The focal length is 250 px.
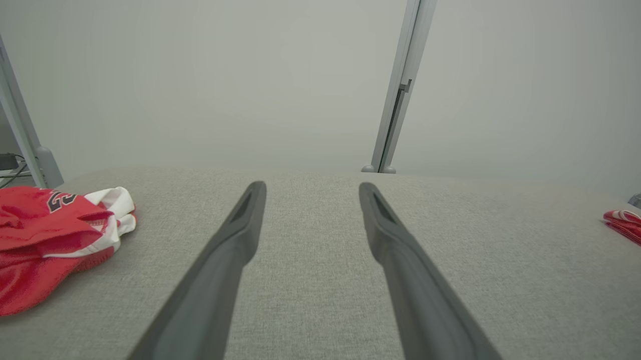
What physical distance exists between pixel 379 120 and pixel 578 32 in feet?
1.894

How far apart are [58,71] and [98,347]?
2.512ft

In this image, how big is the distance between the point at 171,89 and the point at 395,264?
2.407 ft

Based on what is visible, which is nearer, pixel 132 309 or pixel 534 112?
pixel 132 309

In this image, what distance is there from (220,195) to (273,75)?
1.326 feet

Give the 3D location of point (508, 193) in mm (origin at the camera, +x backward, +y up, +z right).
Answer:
(-430, -38, 335)

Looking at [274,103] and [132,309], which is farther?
[274,103]

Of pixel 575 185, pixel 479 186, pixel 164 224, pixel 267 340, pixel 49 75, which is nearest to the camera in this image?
pixel 267 340

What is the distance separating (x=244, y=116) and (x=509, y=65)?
73.9 centimetres

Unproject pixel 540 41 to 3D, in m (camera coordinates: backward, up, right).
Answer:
(-0.623, 0.350, 0.584)

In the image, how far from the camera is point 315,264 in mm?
244

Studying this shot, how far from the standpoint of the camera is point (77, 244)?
0.190 m

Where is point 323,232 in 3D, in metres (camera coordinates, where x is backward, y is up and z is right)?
(-0.286, -0.070, 0.004)

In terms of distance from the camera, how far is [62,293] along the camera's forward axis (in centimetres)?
19.3

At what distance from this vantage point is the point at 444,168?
31.41 inches

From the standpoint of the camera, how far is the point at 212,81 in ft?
2.053

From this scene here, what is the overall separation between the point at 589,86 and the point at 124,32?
127.9cm

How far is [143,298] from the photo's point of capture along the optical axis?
199 millimetres

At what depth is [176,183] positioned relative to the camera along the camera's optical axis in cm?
36.8

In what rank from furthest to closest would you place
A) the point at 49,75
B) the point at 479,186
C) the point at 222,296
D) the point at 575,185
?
1. the point at 575,185
2. the point at 49,75
3. the point at 479,186
4. the point at 222,296

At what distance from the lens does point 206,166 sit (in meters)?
0.730

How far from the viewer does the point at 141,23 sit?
0.553 metres

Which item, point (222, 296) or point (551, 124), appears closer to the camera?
point (222, 296)
